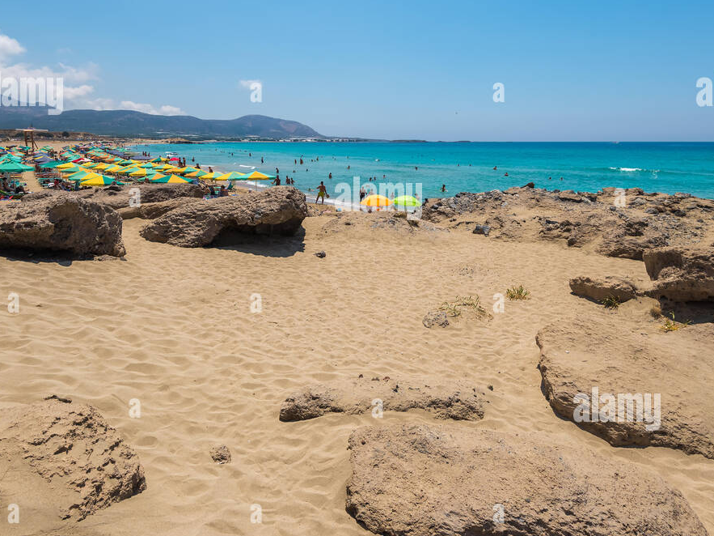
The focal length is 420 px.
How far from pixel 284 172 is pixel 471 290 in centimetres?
4664

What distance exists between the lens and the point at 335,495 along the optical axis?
3576mm

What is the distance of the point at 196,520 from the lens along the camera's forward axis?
322cm

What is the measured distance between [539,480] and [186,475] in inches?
113

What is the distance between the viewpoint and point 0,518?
2.73 metres

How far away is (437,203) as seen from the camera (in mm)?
21157

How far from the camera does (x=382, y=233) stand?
570 inches

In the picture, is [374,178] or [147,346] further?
[374,178]

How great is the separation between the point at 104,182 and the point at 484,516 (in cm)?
3059

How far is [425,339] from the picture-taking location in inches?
285

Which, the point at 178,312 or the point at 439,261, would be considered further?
the point at 439,261

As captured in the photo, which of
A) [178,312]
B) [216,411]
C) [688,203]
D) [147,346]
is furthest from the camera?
[688,203]

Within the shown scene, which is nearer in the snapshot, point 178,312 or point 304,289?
point 178,312

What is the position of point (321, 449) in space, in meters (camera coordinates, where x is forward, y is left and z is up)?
(4.22, 0.32, -1.71)

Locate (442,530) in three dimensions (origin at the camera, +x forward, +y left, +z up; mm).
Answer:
(2972, -589, -1750)

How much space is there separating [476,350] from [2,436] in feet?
18.9

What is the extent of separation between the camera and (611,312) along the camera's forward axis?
8.28 m

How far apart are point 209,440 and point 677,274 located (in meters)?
8.27

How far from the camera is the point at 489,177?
52.1m

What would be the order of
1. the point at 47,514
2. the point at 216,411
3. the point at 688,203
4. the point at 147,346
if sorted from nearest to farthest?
the point at 47,514 < the point at 216,411 < the point at 147,346 < the point at 688,203

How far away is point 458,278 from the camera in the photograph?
10.8 m

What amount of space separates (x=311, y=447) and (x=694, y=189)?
52.7 meters

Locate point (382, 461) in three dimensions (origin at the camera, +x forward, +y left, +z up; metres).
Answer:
(3.58, -0.23, -1.56)
